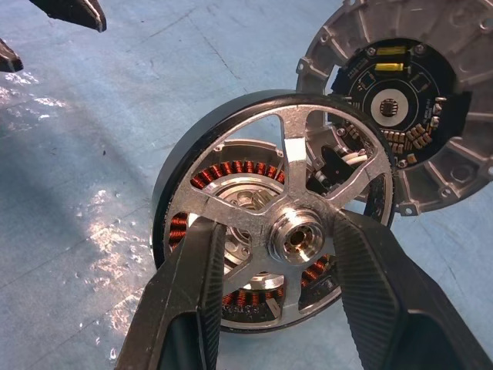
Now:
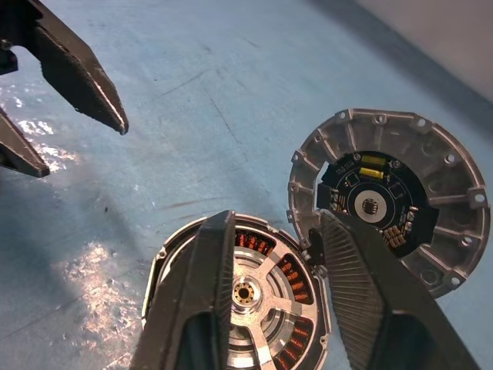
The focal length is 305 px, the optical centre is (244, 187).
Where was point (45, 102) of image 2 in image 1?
[27, 52]
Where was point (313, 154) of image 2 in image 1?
[320, 59]
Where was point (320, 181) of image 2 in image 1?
[330, 91]
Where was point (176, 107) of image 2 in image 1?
[167, 47]
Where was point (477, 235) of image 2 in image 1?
out of view
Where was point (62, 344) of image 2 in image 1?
[75, 283]
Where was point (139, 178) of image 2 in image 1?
[136, 120]
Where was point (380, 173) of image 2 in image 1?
[400, 65]
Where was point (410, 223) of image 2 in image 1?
[436, 118]
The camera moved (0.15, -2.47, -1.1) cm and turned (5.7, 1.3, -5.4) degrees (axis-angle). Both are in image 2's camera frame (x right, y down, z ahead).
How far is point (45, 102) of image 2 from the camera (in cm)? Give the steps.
Same point in image 1: (27, 52)
Lens distortion: too large to triangulate
Depth ~ 22.6 cm
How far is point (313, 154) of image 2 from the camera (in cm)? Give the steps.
Same point in image 1: (320, 59)
Lens distortion: small
Without the rotation = (320, 59) rotated by (-5.7, -1.3, 5.4) degrees = (320, 101)
Disparity in y = 101 - 154 = -53 px
Pixels from centre = 101 - 187 = -86 px
Depth = (focal length * move down - pixels from centre * move ahead) / disparity = (305 * (-2.47) - (-86) * (-1.1)) / (-53) = (-753.35 - 94.6) / (-53) = -847.95 / (-53) = 16.0 cm
